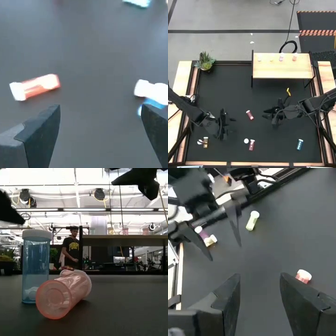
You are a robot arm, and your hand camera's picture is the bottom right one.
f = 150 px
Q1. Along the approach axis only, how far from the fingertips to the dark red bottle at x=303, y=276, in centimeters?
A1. About 15.8 cm, forward only.

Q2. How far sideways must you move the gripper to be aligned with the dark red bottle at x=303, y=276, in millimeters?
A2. Just about 101 mm to the right.

